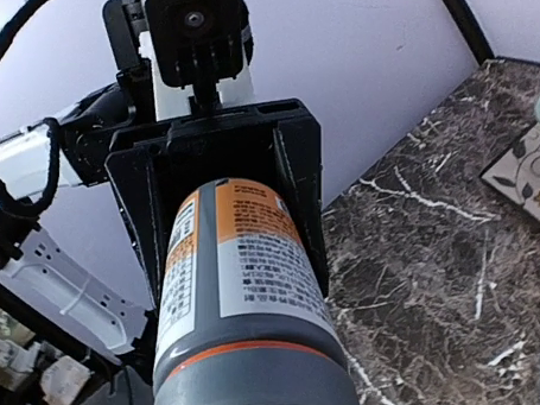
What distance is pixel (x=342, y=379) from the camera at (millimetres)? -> Approx. 85 millimetres
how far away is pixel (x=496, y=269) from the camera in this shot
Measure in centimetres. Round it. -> Approx. 39 centimetres
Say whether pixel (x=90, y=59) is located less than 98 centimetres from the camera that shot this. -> Yes
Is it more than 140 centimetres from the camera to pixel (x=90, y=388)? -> No
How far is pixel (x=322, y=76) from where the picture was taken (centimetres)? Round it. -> Approx. 67 centimetres
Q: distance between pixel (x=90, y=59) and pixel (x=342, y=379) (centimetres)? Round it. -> Approx. 63 centimetres
